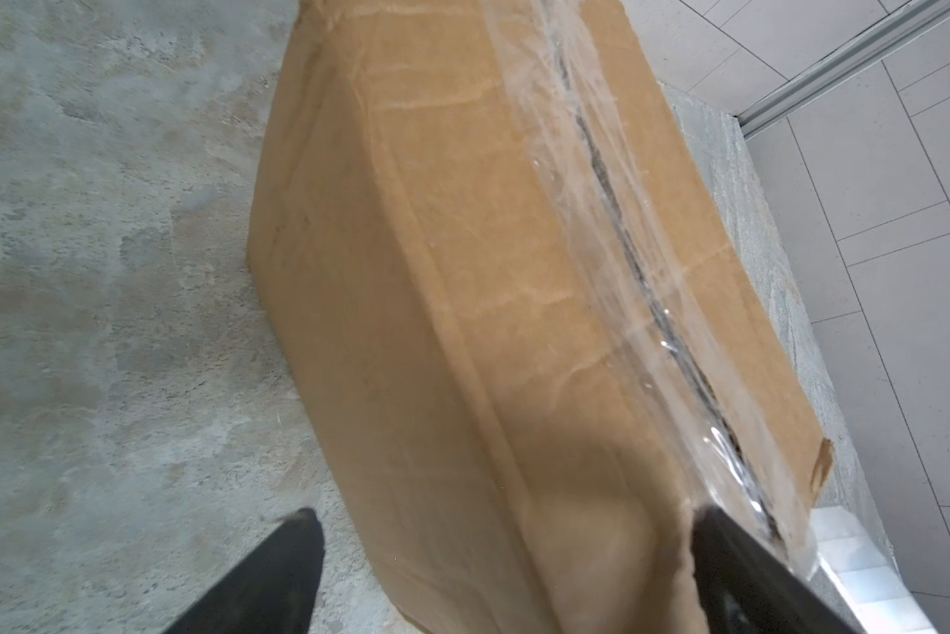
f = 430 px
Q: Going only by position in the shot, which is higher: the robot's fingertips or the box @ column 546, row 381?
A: In the shot, the box @ column 546, row 381 appears higher than the robot's fingertips.
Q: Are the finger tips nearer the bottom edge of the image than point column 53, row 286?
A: Yes.
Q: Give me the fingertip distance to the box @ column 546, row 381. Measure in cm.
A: 3.2 cm in a straight line.
